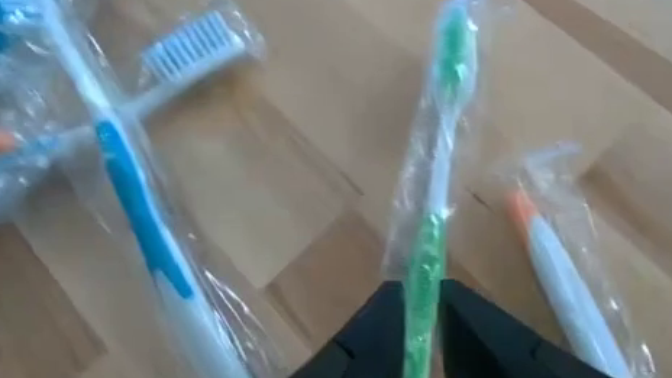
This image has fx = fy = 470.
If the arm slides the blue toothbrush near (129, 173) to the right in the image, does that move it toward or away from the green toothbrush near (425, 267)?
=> toward
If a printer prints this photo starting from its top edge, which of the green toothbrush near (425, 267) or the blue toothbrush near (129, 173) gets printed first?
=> the blue toothbrush
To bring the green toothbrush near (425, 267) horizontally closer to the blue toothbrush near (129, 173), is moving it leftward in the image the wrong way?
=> no
